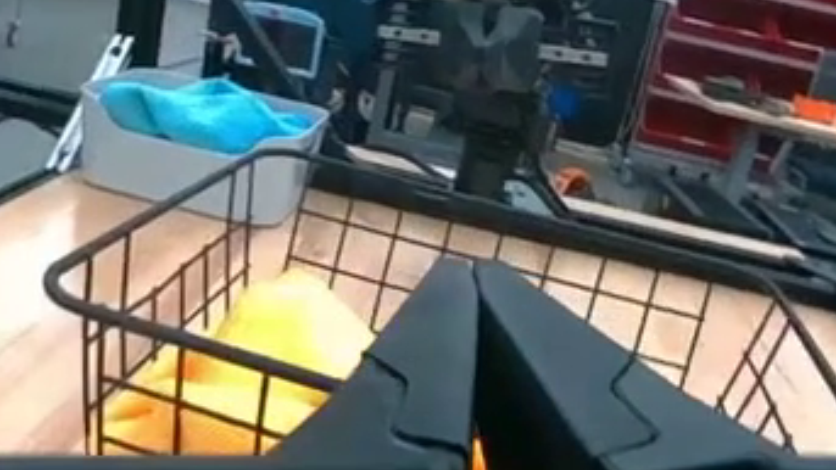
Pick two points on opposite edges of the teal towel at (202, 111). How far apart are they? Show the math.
Real size: about 16.6 cm
Opposite edges: (104, 90), (304, 133)
Size in pixels = sqrt((304 - 104)^2 + (133 - 90)^2) = 205 px
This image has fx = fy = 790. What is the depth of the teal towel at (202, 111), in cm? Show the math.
Distance = focal length * real size / size in pixels = 790 * 16.6 / 205 = 64.0 cm
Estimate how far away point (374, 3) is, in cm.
267.7
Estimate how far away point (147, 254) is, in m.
0.56
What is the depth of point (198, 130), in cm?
62.5
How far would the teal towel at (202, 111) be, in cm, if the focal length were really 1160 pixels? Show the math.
Distance = focal length * real size / size in pixels = 1160 * 16.6 / 205 = 93.9 cm
